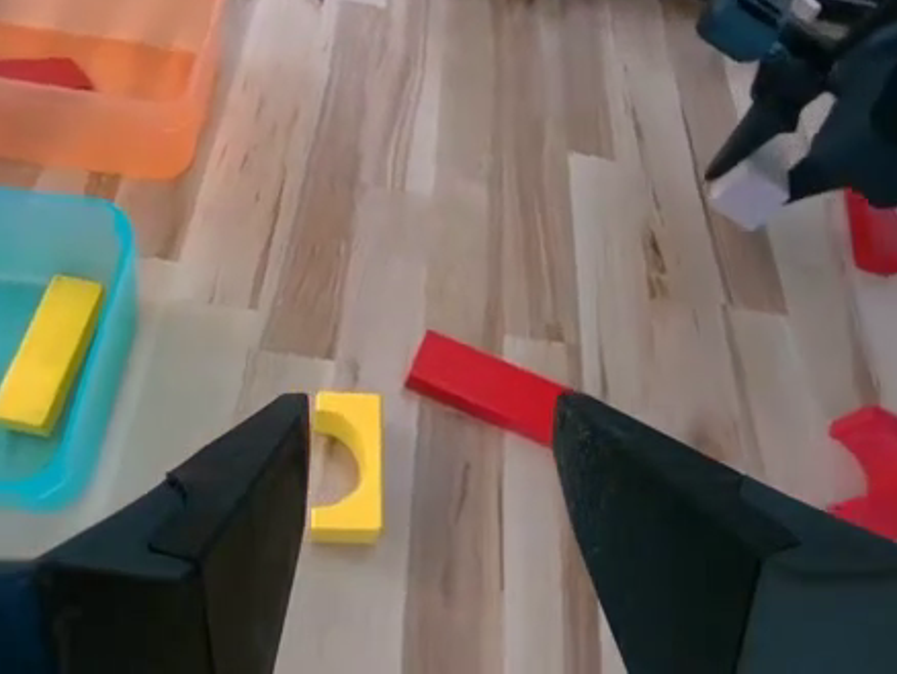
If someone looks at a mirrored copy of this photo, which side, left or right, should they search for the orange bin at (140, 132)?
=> Right
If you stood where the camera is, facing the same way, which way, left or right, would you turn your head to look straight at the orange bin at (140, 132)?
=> Left
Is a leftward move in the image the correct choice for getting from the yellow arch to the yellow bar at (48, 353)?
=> Yes
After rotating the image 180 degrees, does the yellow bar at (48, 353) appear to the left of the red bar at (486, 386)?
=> No
